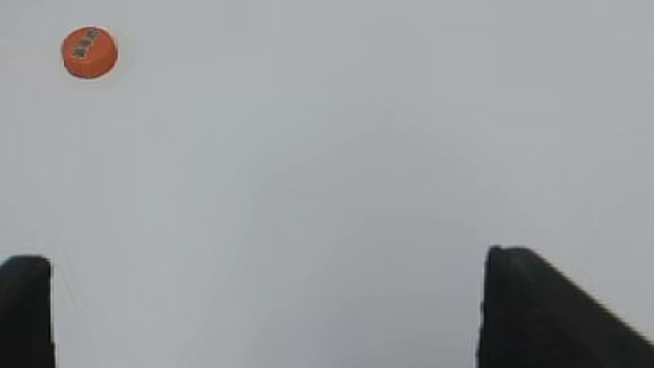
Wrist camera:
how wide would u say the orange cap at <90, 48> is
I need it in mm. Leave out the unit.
29
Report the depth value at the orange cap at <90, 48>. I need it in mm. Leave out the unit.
458
